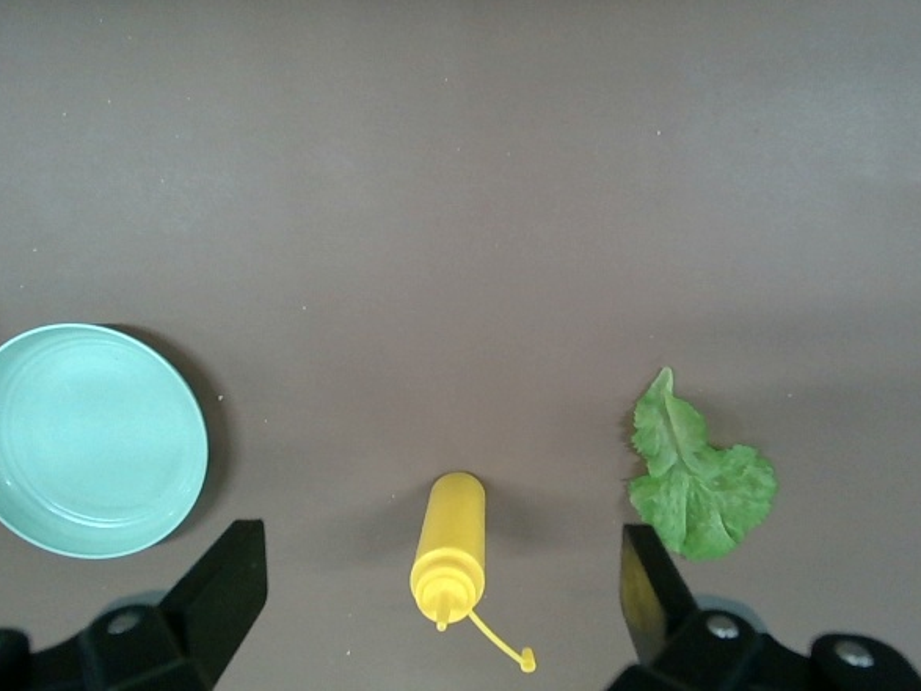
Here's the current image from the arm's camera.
tool-frame planar fingertip move to the yellow bottle: Left 12 millimetres and down 122 millimetres.
the leaf left-right offset relative to the gripper: Right 194 millimetres.
gripper approach offset of the leaf: 332 millimetres.
the yellow bottle depth from viewpoint: 373 millimetres.
